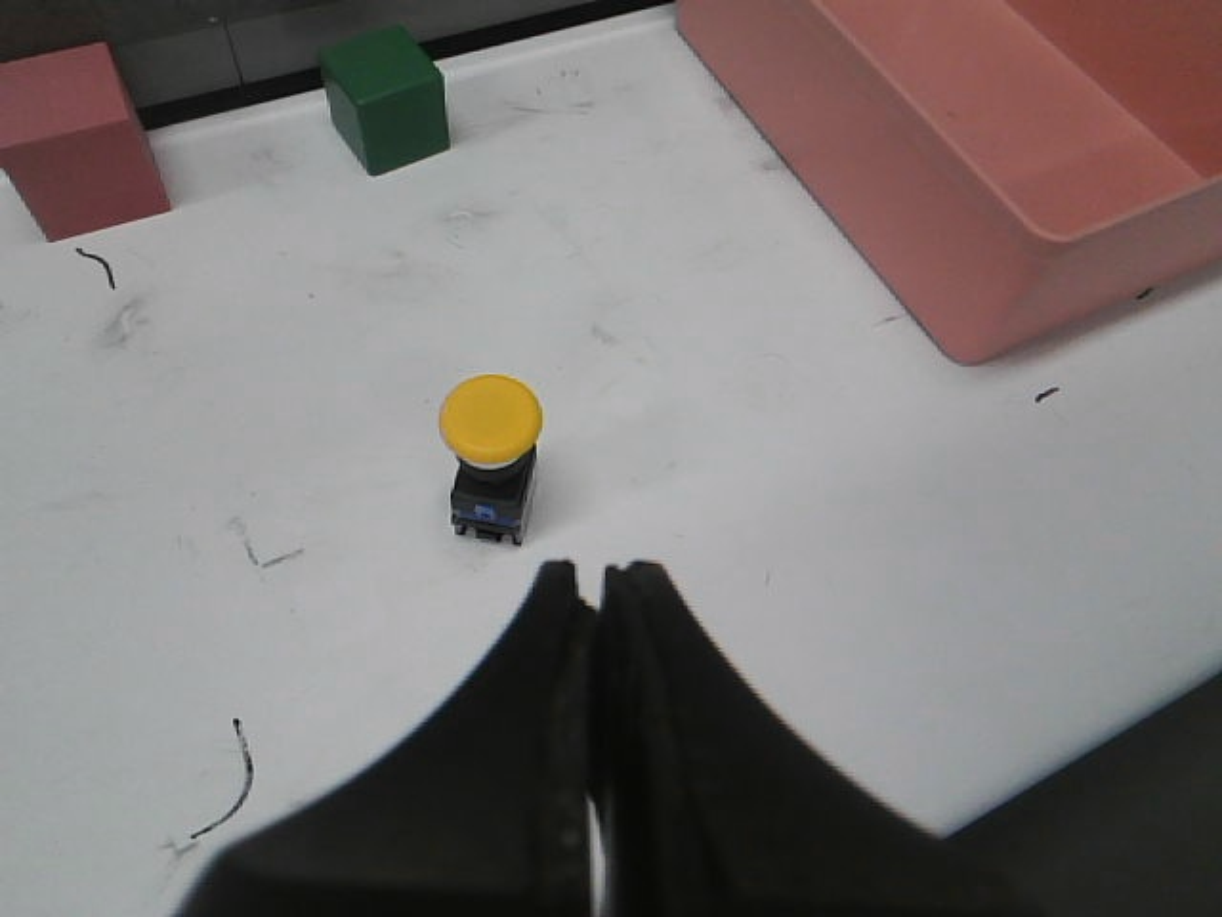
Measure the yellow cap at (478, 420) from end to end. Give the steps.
Physical size ≈ 3.7 cm
Opposite edges: (440, 420), (541, 420)
Size in the image = 541 - 440 = 101 px
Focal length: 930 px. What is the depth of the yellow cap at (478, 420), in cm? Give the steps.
Distance = focal length × physical size / size in the image = 930 × 3.7 / 101 = 34.1 cm
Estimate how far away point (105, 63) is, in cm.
45.2
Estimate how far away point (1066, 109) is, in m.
0.571
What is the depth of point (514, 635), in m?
0.099
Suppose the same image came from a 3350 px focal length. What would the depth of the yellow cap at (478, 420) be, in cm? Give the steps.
Distance = focal length × physical size / size in the image = 3350 × 3.7 / 101 = 122.7 cm
